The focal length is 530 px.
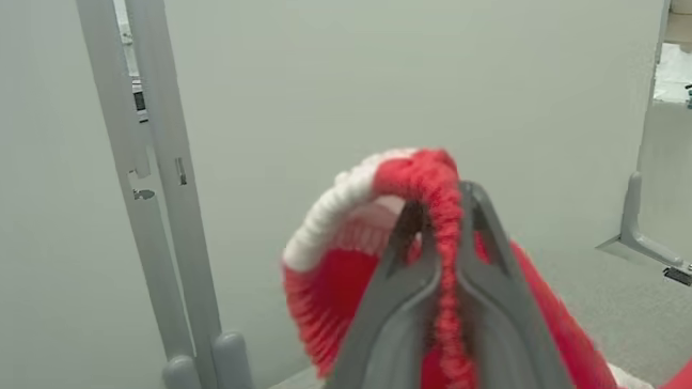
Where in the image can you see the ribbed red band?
(439, 231)

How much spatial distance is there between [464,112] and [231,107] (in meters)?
0.379

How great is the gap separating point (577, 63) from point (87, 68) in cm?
80.7

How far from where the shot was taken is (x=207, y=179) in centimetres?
65.9

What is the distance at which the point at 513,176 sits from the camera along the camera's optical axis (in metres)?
0.940

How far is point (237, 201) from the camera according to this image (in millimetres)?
687

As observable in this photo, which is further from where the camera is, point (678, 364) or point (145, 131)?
point (145, 131)

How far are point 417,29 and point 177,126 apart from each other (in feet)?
1.156

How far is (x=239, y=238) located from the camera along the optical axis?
2.314 feet

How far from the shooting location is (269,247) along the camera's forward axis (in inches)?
28.80

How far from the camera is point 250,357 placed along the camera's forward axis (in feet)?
2.540

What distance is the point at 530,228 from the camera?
1010 mm

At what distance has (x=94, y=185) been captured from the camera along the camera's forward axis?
1.955 ft

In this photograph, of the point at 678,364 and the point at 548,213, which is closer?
the point at 678,364

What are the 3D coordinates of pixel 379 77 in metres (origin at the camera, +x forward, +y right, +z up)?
(0.732, 0.049, 0.166)

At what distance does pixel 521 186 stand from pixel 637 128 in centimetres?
36.0

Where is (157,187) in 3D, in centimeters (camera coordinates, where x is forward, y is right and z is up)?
(63.4, -21.3, 0.9)

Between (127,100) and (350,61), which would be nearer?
(127,100)
